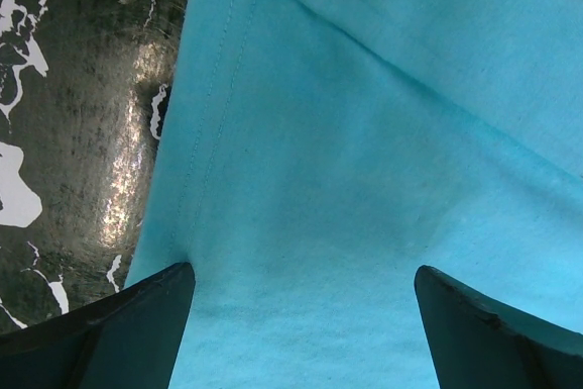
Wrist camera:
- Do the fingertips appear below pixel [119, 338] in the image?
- No.
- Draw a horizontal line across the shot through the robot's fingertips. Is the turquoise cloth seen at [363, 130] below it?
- No.
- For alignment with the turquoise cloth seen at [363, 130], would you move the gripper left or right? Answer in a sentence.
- The side of the gripper that the turquoise cloth is on is the right.
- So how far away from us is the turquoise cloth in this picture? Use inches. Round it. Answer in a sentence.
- The camera is separated from the turquoise cloth by 5 inches.
